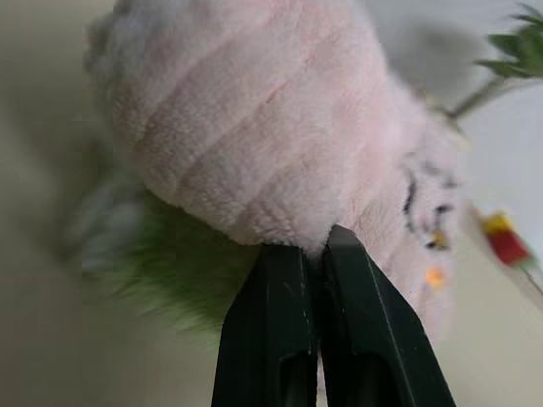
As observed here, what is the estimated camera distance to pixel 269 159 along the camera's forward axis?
0.08 metres

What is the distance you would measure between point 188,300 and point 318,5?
8.1cm

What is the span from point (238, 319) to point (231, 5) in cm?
6.4

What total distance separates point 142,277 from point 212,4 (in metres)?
0.07

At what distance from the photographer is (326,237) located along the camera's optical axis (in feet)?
0.26

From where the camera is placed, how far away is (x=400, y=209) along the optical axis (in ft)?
0.41

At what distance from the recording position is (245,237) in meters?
0.08

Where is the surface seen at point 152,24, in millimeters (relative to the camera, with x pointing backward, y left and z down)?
(-77, 24, -37)

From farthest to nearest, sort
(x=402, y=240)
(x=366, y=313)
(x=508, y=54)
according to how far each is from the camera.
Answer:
1. (x=508, y=54)
2. (x=402, y=240)
3. (x=366, y=313)

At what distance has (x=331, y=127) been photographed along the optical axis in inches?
3.41

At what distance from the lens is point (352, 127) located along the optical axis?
94 millimetres

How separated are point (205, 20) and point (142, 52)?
14 millimetres

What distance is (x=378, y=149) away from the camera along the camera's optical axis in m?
0.11

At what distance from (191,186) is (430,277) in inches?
3.67

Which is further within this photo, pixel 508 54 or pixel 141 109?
pixel 508 54

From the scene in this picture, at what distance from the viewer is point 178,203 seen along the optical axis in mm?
79

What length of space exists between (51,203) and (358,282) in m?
0.10

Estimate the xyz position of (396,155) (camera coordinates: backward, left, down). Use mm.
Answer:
(-130, -43, -16)

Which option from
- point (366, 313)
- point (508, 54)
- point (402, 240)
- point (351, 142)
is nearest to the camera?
point (366, 313)

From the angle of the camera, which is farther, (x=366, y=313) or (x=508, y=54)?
(x=508, y=54)

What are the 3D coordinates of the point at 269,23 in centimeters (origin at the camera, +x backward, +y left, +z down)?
(-8.4, 0.1, -4.0)

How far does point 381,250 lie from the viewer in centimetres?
11.8

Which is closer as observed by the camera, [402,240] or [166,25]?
[166,25]
